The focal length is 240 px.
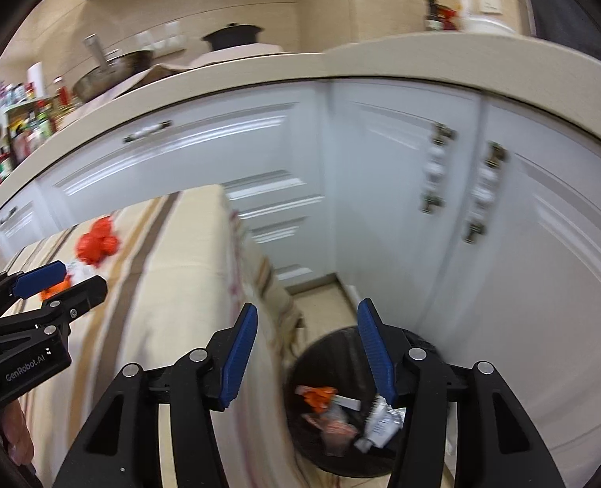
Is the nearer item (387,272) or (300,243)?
(387,272)

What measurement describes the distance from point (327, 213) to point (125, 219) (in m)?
0.519

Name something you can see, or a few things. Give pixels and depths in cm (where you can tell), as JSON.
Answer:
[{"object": "orange wrapper", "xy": [318, 395], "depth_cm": 35.0}, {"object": "silvery packet", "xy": [383, 419], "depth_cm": 31.0}, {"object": "black-lined trash bin", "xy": [418, 340]}, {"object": "pan", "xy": [114, 70]}, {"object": "beige countertop", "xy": [264, 78], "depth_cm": 41.4}, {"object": "black pot lid", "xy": [233, 29]}]

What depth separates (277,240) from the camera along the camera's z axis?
696mm

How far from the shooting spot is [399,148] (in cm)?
33.4

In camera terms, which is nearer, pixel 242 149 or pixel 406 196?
pixel 406 196

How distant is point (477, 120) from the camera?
180 millimetres

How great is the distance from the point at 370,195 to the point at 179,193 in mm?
364

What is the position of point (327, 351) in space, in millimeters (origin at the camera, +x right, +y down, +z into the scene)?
(45, 185, 387)

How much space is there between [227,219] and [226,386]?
0.912 ft

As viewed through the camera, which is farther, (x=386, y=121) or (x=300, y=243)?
(x=300, y=243)

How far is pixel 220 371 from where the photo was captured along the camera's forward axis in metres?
0.070

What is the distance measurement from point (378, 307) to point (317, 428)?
0.334 m

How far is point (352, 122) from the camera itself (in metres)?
0.449

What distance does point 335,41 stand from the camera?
21.52 inches

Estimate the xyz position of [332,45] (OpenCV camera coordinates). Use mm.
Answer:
(95, -628, 569)

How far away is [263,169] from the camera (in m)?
0.561

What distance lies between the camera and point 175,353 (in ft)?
0.483
